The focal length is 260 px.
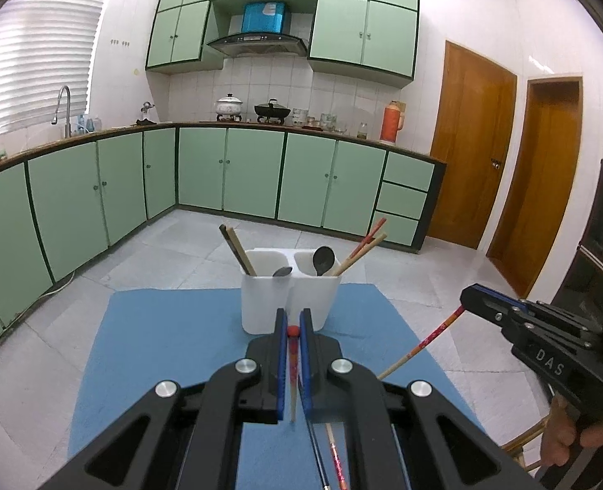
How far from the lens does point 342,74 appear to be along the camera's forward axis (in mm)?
1862

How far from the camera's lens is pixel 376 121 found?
6.822ft

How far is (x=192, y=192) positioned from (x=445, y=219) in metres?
2.474

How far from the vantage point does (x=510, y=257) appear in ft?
6.538

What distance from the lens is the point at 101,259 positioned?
1282 mm

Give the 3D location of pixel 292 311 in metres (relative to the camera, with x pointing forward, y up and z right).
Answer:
(0.397, -0.105, -0.015)

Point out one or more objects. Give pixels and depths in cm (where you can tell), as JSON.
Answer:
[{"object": "red-patterned chopstick", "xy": [337, 466], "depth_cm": 21.4}, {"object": "white two-compartment holder", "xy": [291, 299], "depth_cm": 37.8}, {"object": "wooden chair", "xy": [528, 436]}, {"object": "blue mat", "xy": [166, 336], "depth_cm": 35.3}, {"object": "red-ended chopstick", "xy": [293, 374]}]

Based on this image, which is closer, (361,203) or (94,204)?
(94,204)

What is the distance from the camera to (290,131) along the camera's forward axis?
5.687 feet

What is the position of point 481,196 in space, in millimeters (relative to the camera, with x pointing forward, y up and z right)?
(2172, 524, 1887)

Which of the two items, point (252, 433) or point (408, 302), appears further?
point (408, 302)

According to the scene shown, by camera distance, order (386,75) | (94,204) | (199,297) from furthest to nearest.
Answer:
(386,75)
(94,204)
(199,297)

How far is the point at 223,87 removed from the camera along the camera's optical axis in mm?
2117

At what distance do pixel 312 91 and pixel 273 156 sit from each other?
2.725 feet

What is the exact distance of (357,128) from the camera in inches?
84.19

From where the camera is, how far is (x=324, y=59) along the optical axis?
5.052ft

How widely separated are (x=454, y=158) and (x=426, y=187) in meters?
0.763

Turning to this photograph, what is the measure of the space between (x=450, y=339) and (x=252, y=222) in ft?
5.522
